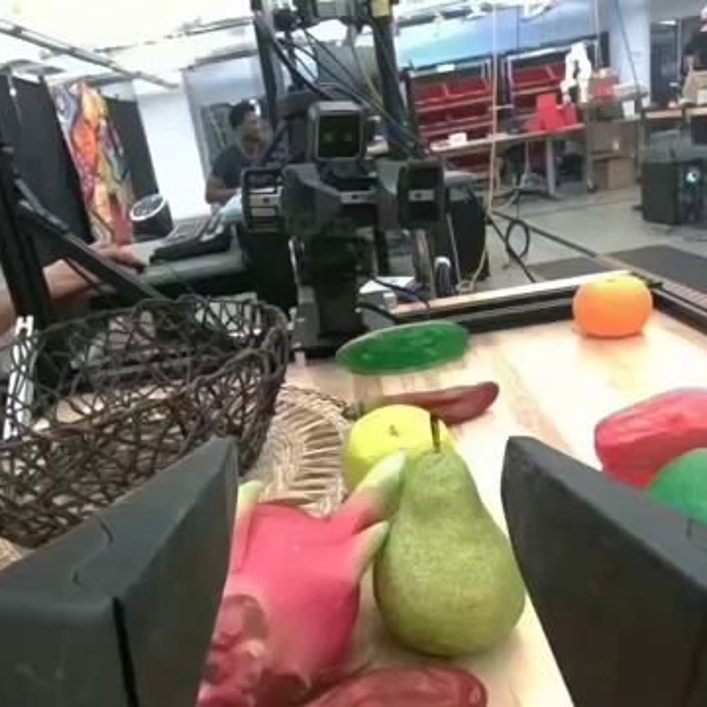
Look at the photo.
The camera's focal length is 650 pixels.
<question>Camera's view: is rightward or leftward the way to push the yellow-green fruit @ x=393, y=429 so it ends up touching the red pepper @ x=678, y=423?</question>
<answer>Rightward.</answer>
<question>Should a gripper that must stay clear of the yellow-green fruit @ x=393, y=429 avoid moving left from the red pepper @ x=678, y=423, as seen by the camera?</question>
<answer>Yes.</answer>
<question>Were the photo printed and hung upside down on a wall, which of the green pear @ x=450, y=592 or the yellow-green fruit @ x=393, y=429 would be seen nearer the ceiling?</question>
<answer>The green pear.</answer>
